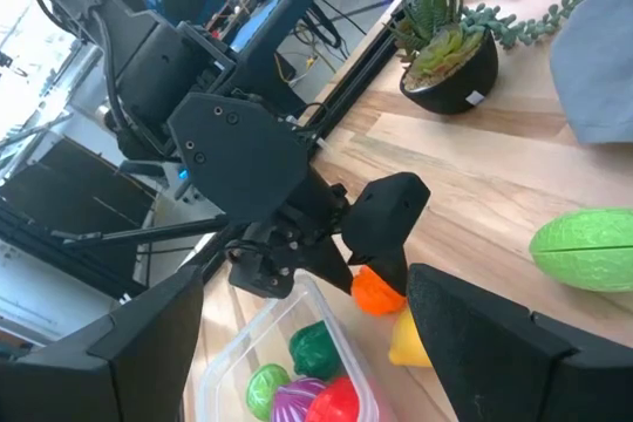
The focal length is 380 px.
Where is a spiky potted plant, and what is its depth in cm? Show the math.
Pixel: (449, 77)
Edge pixels: (403, 61), (495, 45)
Size in the image = √((495 − 403)² + (61 − 45)²) = 93 px
True size ≈ 9.5 cm
Distance = focal length × true size / size in the image = 380 × 9.5 / 93 = 38.8 cm
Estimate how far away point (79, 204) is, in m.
3.97
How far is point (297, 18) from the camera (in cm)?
103.8
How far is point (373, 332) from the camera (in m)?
0.35
